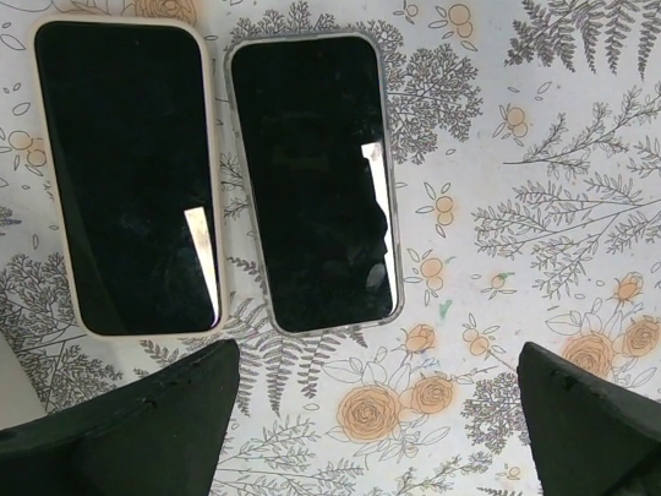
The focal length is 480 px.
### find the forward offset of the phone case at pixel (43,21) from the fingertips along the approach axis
Still 0.136m.

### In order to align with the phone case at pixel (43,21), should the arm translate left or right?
Left.

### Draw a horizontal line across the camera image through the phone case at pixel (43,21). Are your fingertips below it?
Yes.

